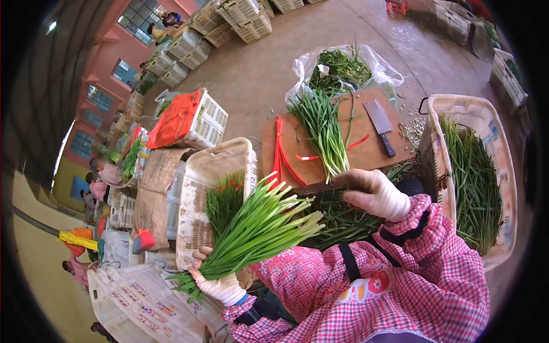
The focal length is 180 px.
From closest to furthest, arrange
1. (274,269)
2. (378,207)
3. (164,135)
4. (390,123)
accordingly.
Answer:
1. (378,207)
2. (274,269)
3. (390,123)
4. (164,135)

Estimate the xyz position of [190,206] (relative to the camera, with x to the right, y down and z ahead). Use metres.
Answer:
(-0.468, 0.234, 0.961)

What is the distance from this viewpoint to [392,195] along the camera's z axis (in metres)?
0.228

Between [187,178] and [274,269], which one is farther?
[187,178]

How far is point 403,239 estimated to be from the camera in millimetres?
273

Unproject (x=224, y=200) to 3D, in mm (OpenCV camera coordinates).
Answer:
(-264, 200, 1027)

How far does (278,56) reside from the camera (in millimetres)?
1719

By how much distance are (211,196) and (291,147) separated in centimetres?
62.0

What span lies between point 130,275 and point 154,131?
1426 millimetres

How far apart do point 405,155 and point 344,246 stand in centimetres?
39.9

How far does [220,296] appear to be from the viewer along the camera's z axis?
0.302 meters

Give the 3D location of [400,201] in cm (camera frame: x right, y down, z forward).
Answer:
(21.5, 5.6, 22.5)

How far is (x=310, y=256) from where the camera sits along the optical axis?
496 millimetres

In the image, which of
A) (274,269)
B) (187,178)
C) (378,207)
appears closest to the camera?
(378,207)

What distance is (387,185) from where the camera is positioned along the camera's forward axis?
232 mm

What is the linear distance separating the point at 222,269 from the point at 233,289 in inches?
2.06

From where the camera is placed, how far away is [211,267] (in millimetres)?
327

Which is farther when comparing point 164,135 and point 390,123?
point 164,135

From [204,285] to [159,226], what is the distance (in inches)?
38.37

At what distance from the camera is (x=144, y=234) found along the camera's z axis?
0.998 meters

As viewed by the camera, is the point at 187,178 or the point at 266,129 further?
the point at 187,178

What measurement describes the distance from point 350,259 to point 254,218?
32.6cm

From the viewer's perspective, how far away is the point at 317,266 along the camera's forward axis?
454 mm
